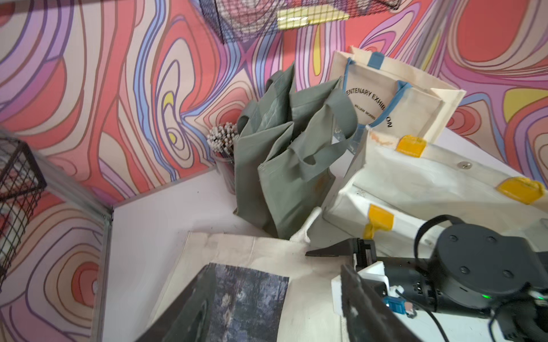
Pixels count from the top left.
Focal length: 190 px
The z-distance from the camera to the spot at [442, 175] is 30 centimeters.
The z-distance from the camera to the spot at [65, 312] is 39 centimeters.
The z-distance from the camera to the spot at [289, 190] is 35 centimeters.
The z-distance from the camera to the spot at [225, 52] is 47 centimeters.
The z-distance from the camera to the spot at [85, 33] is 35 centimeters.
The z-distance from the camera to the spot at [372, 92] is 53 centimeters.
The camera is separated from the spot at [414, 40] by 71 centimeters.
